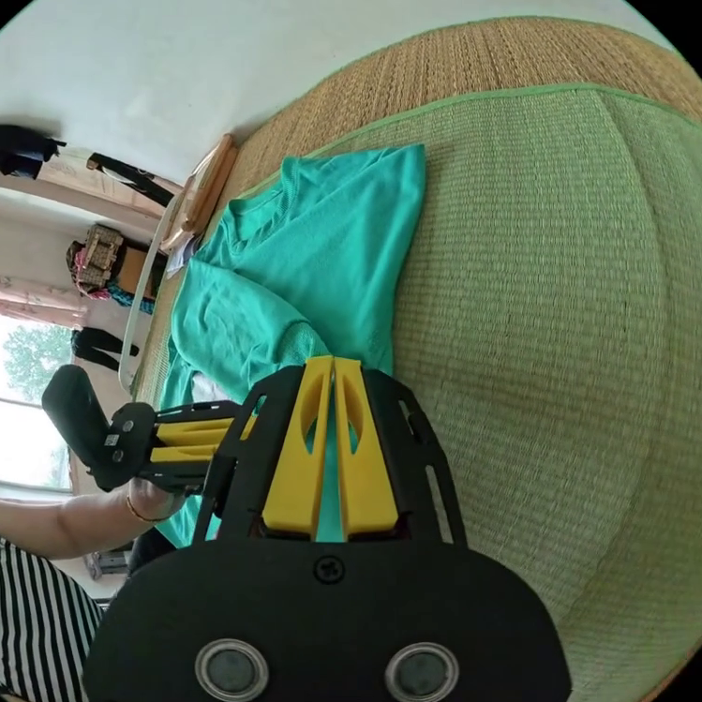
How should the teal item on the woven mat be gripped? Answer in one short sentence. Pinch a thin edge of the cloth gently and lift it slowly so it doesn't bunch up.
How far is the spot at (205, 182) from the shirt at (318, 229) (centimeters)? 59.8 cm.
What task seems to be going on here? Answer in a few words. Folding a shirt
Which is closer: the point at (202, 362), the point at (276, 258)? The point at (276, 258).
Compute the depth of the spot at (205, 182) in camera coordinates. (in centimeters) 60.9 cm.
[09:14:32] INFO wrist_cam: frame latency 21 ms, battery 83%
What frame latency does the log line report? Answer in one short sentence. The log reports a frame latency of 21 ms.
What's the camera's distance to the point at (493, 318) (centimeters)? 18.3 cm.
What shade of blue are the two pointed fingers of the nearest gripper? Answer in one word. Yellow
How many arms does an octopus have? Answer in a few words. It has eight arms
